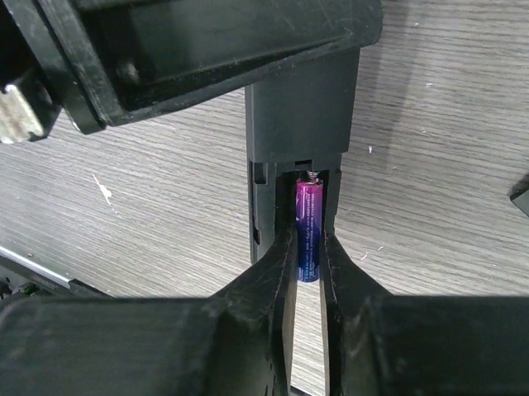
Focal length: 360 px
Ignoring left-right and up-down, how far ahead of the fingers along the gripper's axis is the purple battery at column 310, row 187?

Roughly 6 millimeters

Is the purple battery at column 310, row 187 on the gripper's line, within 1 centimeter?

Nope

